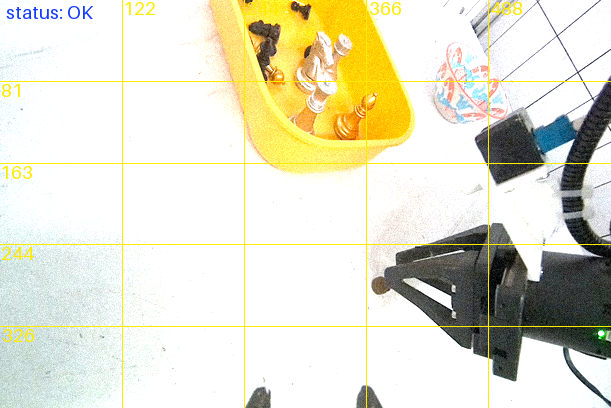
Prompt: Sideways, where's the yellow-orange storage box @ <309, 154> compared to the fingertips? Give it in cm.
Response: right by 0.2 centimetres

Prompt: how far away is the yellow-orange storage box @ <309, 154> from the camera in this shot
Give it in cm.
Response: 24.5 centimetres

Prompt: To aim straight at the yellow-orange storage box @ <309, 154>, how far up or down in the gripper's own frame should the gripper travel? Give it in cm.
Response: up by 2.8 centimetres

